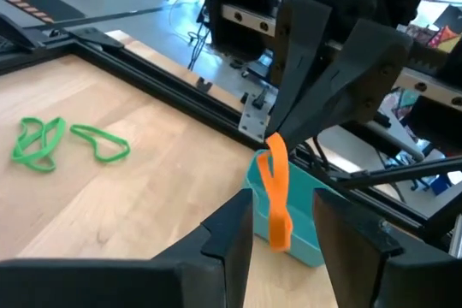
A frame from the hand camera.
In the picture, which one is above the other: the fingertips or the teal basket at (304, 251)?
the fingertips
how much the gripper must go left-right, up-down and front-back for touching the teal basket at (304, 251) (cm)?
4.4 to the right / 15.6 down / 16.6 forward
